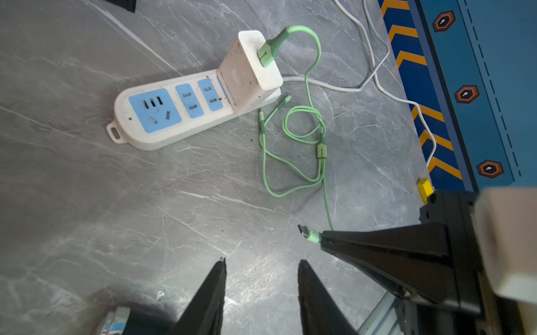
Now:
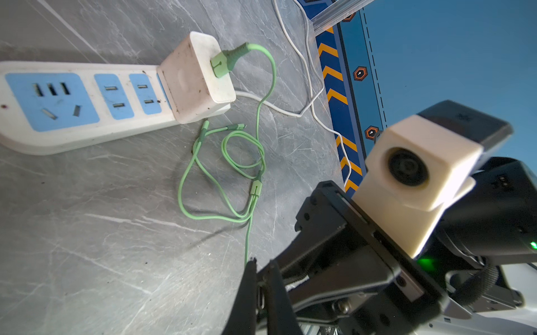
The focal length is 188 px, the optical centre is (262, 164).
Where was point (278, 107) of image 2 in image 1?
[332, 85]
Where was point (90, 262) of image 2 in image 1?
[185, 226]
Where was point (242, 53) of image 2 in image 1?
[283, 38]
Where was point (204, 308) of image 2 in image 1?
[271, 274]
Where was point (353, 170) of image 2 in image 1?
[439, 145]
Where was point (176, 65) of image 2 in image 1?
[230, 65]
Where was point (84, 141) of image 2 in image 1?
[173, 137]
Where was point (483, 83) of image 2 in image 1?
out of view
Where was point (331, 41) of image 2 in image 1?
out of view
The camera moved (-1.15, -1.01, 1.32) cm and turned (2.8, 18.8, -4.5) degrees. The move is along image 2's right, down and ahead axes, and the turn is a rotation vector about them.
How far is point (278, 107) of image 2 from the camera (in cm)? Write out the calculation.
Match in image 1: (332, 85)
Lens distortion: small
Without the rotation = (332, 85) rotated by (-2.8, -18.8, 4.5) degrees = (272, 103)
Parallax in x = 272 - 278 = -6 px, too small to triangulate
Depth: about 39.6 cm
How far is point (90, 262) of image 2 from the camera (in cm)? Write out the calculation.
Match in image 1: (185, 226)
Lens distortion: small, but non-square pixels can throw off triangulation
Depth: about 14.4 cm
